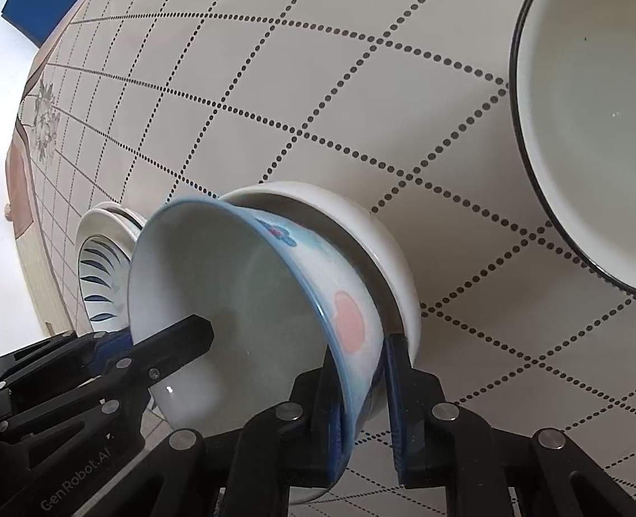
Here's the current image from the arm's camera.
From the viewpoint of this photo, point (196,296) is 154 mm away.
Point (273,43) has a depth from the camera of 165 mm.
The camera depth at point (266,497) is 52 mm.
From the look of it, point (265,180) is 195 mm from the camera.
Seen from the camera, point (94,298) lies at a depth of 305 mm.
The distance from the camera to point (383,120) comes out to 150 mm.
